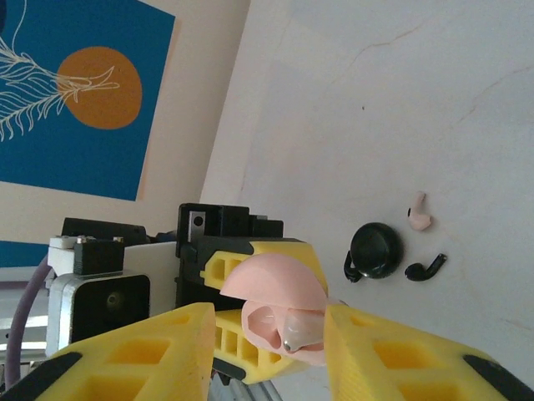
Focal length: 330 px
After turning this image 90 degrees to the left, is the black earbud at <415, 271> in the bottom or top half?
top
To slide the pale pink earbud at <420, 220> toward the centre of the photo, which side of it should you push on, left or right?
right
